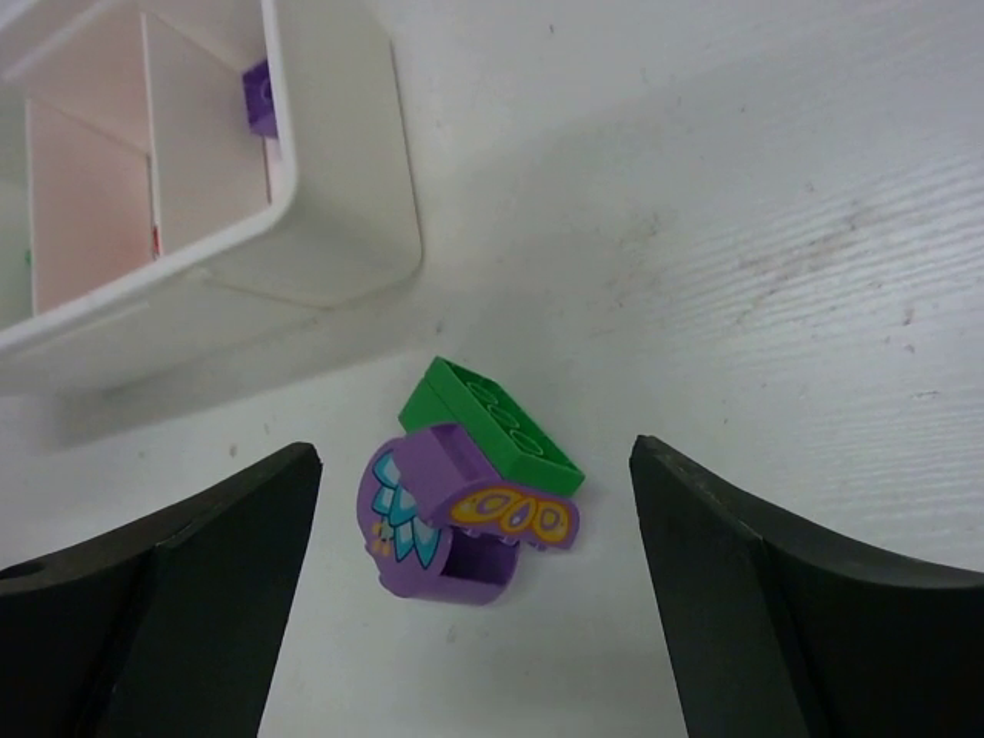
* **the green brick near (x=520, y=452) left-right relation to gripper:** Right.
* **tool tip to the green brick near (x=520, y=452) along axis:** 16 mm.
